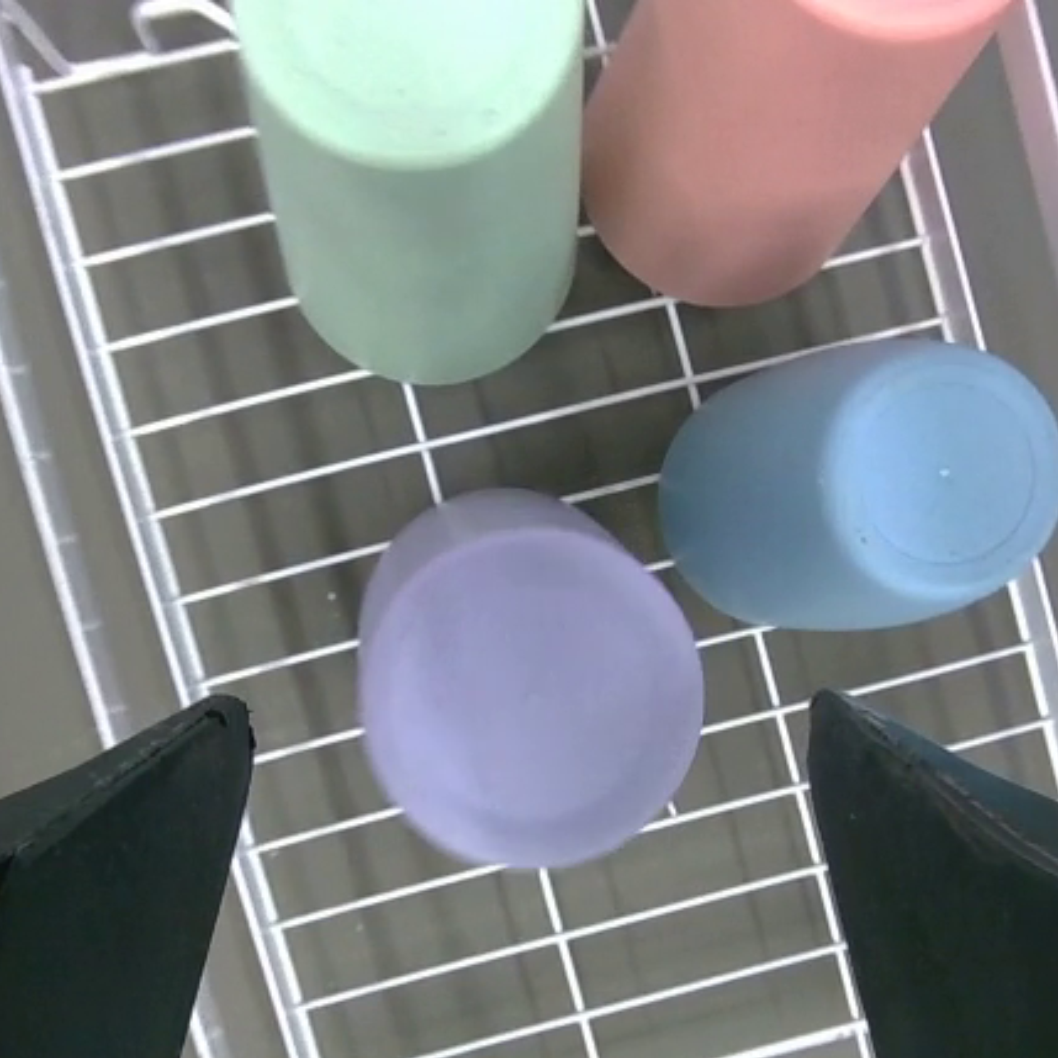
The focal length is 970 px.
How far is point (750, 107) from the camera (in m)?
0.195
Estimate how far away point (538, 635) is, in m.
0.187
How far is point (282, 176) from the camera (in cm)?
18.7
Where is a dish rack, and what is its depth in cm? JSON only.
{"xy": [644, 1012], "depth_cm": 34.7}
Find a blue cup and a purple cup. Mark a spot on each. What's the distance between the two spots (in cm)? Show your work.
Blue cup: pixel (864, 487), depth ≈ 19.0 cm
Purple cup: pixel (531, 672), depth ≈ 18.8 cm
Gap across the image ≈ 7.5 cm
Depth gap = 19.0 − 18.8 = 0.2 cm
Total distance = √(gap across the image² + depth gap²) = √(7.5² + 0.2²) = 7.5 cm
